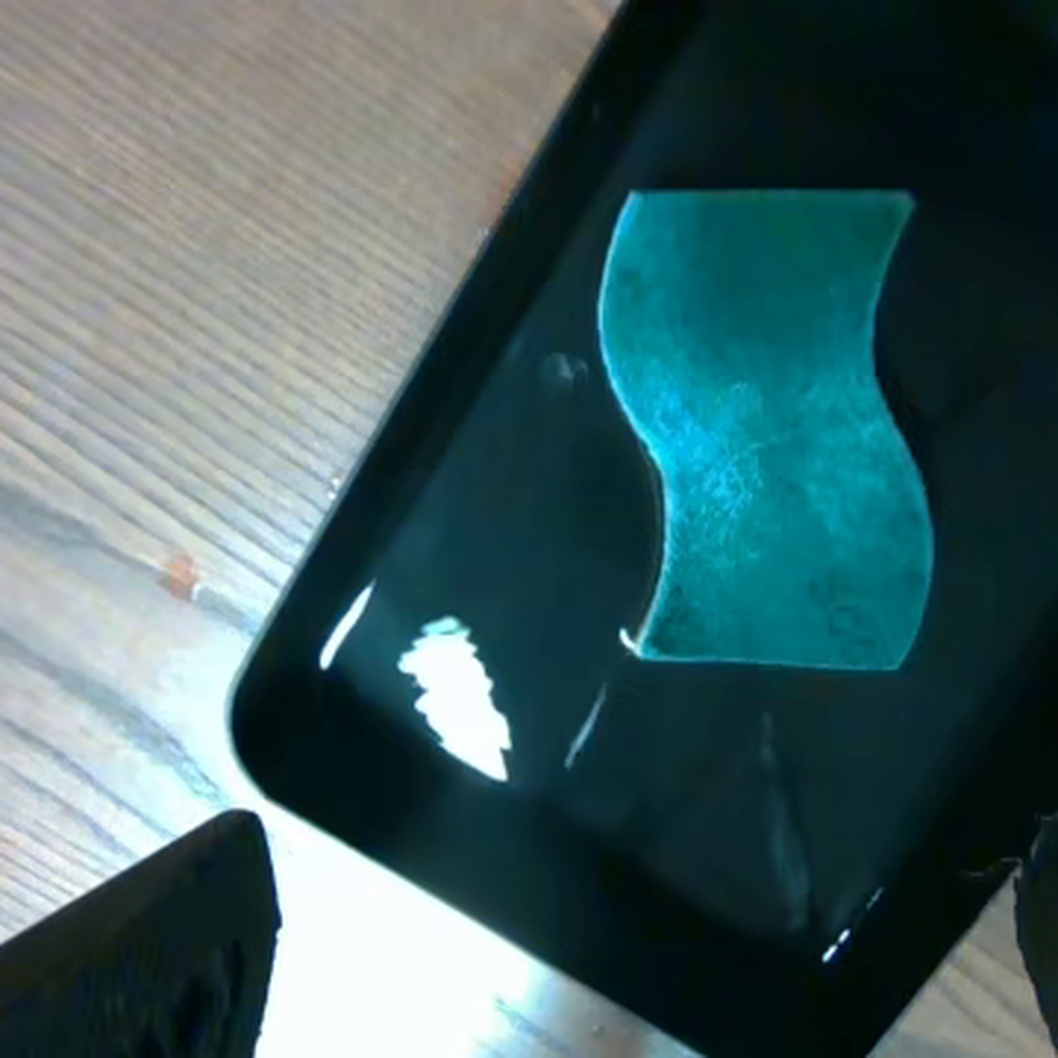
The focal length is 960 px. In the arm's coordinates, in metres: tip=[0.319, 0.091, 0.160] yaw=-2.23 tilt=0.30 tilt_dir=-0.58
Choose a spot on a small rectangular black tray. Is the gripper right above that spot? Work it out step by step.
Small rectangular black tray: pixel (721, 827)
Where the gripper would land: (657, 576)
Offset right in the image ~ 0.020 m
Offset up in the image ~ -0.079 m
Image right, in the arm's axes = (cos(yaw), sin(yaw)) = (cos(-2.23), sin(-2.23)) = (-0.612, -0.790)
Image up, in the arm's axes = (-sin(yaw), cos(yaw)) = (0.790, -0.612)
Move = offset right * image right + offset up * image up = 0.020 * (-0.612, -0.790) + (-0.079) * (0.790, -0.612) = (-0.075, 0.033) m
New position = tip + move = (0.319, 0.091) + (-0.075, 0.033) = (0.244, 0.124) m
Length of the move = sqrt((-0.075)**2 + 0.033**2) = 0.082 m
Lined up (within 0.02 m)? 0.082 >= 0.02, so no
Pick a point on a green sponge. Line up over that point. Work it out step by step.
Green sponge: pixel (742, 280)
Where the gripper would land: (657, 576)
Offset right in the image ~ 0.020 m
Offset up in the image ~ 0.072 m
Image right, in the arm's axes = (cos(yaw), sin(yaw)) = (cos(-2.23), sin(-2.23)) = (-0.612, -0.790)
Image up, in the arm's axes = (-sin(yaw), cos(yaw)) = (0.790, -0.612)
Move = offset right * image right + offset up * image up = 0.020 * (-0.612, -0.790) + 0.072 * (0.790, -0.612) = (0.045, -0.060) m
New position = tip + move = (0.319, 0.091) + (0.045, -0.060) = (0.364, 0.031) m
Length of the move = sqrt(0.045**2 + (-0.060)**2) = 0.075 m
Lined up before the move (within 0.02 m)? 0.075 >= 0.02, so no
